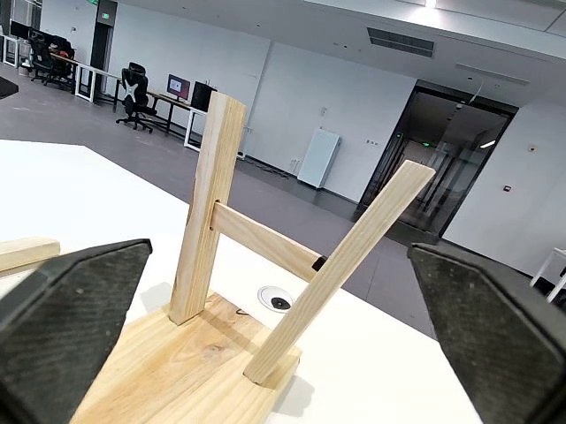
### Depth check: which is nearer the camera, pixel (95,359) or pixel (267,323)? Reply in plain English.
Pixel (95,359) sits closer.

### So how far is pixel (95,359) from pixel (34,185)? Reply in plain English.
~20.9 inches

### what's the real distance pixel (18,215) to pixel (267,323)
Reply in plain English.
Around 14.3 inches, point to point.

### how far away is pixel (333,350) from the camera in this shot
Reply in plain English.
Roughly 13.1 inches from the viewpoint.

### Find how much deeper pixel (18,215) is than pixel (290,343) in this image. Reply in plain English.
Around 5.5 inches deeper.

